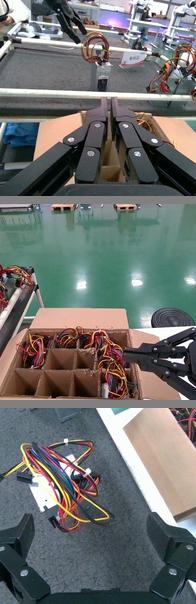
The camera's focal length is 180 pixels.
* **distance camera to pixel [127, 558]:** 398 mm
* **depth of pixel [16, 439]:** 493 mm
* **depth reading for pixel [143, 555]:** 398 mm
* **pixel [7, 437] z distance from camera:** 497 mm
